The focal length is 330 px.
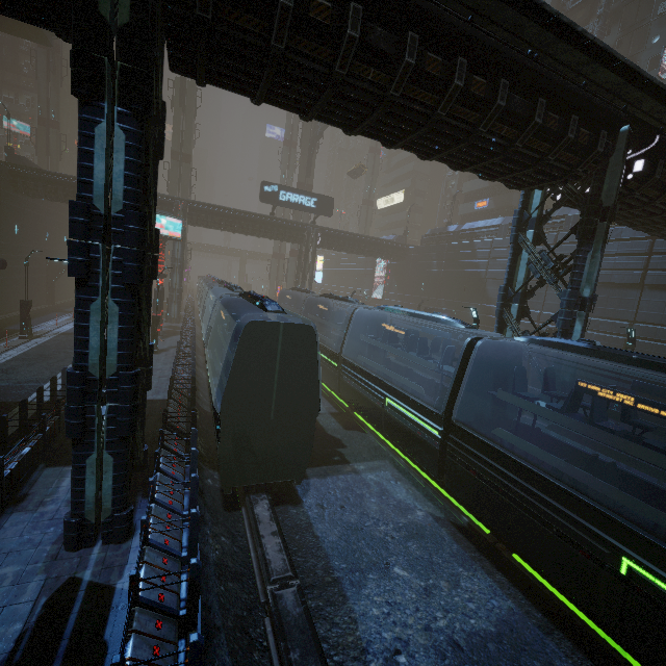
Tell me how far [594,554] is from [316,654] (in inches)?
222

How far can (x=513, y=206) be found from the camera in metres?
40.8

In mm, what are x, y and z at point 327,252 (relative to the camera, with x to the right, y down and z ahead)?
(-1196, -16847, 69562)

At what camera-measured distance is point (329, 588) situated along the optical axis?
7.75 meters

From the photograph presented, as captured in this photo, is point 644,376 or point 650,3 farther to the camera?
point 650,3

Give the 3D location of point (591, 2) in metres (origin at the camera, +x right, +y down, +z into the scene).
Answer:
(27.98, -35.75, 36.03)

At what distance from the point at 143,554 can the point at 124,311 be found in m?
4.37

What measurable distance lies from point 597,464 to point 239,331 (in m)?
11.1

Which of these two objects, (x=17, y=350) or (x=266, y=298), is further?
(x=17, y=350)

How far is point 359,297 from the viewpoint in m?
49.8

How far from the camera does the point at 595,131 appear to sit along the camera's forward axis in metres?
9.66

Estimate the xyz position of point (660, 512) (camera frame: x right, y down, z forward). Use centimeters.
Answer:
(579, 317, 589)

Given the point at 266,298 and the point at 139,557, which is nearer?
the point at 139,557

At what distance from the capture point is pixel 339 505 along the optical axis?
10750mm

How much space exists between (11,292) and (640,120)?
42.1m

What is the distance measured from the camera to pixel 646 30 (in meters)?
31.5

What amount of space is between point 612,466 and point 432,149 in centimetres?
964

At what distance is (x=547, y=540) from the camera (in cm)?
748

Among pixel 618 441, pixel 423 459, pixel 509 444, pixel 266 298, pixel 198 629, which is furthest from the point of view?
pixel 423 459

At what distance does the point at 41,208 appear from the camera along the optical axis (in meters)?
32.9

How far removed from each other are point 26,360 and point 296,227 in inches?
1018

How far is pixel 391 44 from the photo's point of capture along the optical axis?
22.6 feet

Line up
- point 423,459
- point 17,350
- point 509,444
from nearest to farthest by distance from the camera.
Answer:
point 509,444
point 423,459
point 17,350
